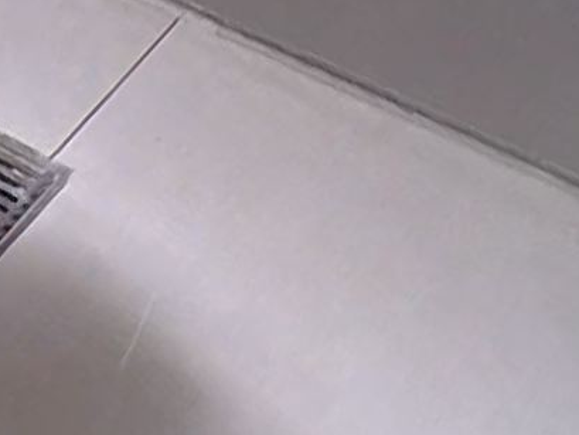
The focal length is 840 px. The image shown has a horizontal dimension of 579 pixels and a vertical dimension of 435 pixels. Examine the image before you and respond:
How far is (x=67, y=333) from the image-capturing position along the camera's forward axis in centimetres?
40.6

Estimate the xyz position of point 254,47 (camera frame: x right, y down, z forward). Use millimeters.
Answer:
(-21, -98, 489)

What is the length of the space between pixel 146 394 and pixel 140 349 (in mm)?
23

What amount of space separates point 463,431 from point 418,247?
0.311ft

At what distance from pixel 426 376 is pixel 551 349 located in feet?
0.204

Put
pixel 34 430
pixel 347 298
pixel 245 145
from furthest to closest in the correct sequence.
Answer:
1. pixel 245 145
2. pixel 347 298
3. pixel 34 430

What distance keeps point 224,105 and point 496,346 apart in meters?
0.196

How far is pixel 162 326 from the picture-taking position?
0.408m

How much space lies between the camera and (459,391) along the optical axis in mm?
396

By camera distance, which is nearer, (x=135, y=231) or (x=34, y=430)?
(x=34, y=430)

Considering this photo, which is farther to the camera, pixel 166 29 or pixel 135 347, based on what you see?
pixel 166 29

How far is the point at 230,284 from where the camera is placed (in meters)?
0.421

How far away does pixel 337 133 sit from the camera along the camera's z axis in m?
0.469

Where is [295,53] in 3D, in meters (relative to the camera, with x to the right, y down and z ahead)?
(0.003, -0.095, 0.490)

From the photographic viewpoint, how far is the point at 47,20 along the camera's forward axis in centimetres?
51.5

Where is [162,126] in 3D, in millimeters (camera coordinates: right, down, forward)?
(-70, -50, 460)

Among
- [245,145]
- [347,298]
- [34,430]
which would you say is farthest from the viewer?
[245,145]

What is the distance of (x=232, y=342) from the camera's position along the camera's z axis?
15.92 inches

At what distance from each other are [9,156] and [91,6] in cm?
11.7

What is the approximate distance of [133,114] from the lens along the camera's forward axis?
1.518 feet

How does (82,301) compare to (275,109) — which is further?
(275,109)

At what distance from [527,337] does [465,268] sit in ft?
0.147

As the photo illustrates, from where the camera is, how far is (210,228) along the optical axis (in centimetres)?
43.5
